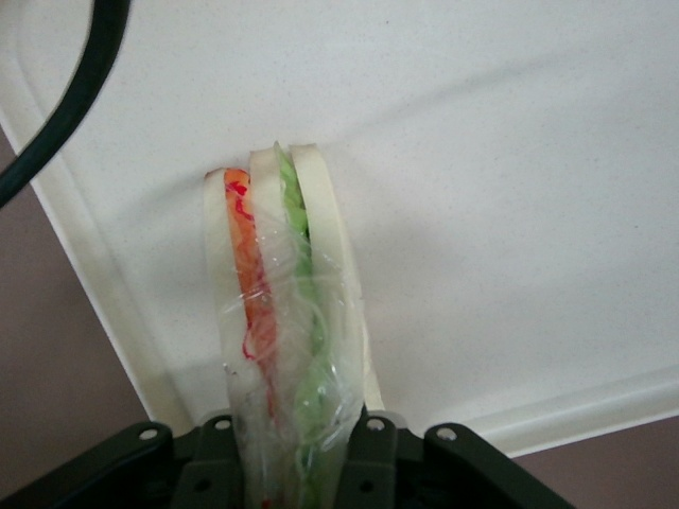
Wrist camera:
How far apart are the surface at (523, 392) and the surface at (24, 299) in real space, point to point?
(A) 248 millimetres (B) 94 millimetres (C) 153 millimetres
A
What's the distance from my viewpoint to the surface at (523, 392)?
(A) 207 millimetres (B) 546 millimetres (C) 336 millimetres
A
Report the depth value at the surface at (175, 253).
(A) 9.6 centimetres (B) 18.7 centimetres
B
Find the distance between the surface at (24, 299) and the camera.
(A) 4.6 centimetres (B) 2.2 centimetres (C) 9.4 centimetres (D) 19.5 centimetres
D
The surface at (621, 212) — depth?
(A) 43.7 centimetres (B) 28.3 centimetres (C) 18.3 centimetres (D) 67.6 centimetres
C
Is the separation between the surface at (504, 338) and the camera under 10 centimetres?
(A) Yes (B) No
B
